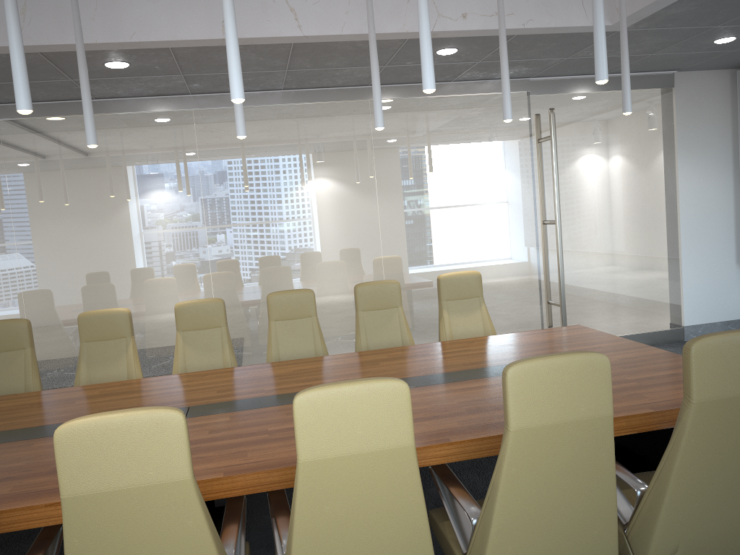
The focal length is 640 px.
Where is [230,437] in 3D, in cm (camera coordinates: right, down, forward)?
(-74, 85, 341)

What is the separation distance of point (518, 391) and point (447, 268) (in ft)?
17.8

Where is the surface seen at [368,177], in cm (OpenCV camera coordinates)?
(-1, -118, 755)

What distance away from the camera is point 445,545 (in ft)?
10.2

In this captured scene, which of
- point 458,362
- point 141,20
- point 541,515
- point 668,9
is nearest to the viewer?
point 541,515

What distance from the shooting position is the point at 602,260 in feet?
27.0

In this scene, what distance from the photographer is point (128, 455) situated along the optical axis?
2.19 meters

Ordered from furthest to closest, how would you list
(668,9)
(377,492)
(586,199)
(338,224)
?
(586,199)
(338,224)
(668,9)
(377,492)

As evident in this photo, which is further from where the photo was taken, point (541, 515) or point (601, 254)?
point (601, 254)

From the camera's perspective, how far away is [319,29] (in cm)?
520

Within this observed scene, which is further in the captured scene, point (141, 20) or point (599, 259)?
point (599, 259)

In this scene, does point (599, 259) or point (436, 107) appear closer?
point (436, 107)

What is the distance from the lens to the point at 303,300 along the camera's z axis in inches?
226

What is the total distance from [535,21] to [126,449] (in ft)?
16.1

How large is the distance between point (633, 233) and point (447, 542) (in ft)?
20.7

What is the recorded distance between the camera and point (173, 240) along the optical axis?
23.6 feet

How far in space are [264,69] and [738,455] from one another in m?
5.18

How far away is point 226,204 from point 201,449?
443cm

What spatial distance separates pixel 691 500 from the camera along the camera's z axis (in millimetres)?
2751

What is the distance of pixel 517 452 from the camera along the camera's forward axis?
8.13 ft

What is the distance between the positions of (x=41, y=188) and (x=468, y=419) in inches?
222

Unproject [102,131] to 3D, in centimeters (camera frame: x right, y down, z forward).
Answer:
(-290, -159, 697)

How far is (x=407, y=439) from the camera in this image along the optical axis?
93.2 inches
